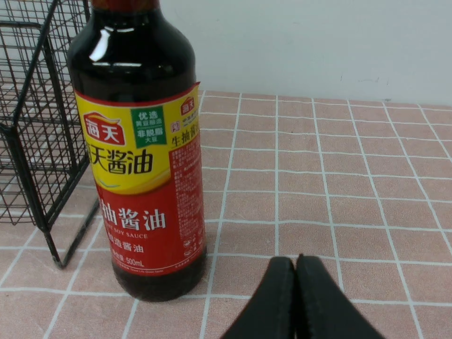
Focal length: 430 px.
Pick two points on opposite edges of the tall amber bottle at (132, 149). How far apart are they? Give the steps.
Physical size: about 5.8 cm
Edges: (89, 159), (199, 134)
Size in pixels = sqrt((199 - 89)^2 + (159 - 134)^2) = 113 px
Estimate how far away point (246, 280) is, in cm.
31.5
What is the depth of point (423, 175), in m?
0.45
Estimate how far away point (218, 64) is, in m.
0.57
